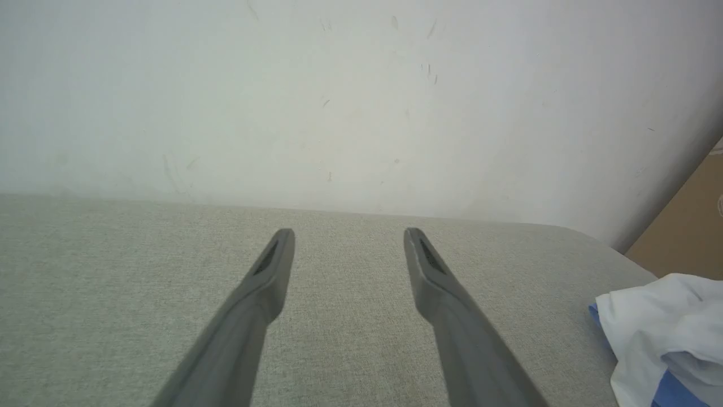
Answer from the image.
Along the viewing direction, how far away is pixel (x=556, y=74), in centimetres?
Approx. 51.4 centimetres.
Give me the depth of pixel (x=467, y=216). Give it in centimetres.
Approx. 65.2 centimetres.
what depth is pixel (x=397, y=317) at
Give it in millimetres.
Approx. 225 millimetres.
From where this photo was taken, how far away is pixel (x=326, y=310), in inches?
Approx. 8.6 inches.
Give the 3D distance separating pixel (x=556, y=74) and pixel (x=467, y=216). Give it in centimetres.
Approx. 33.3 centimetres.
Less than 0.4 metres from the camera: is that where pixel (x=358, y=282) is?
Yes.
